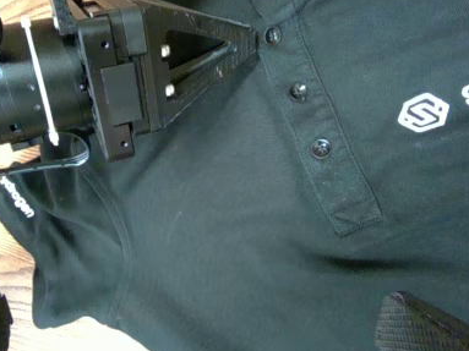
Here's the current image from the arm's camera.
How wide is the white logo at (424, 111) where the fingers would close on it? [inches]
0.9 inches
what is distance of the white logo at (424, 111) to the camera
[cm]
21.6 centimeters
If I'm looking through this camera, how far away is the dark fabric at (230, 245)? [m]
0.277 meters
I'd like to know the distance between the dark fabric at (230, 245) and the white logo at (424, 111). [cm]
14.5 centimeters
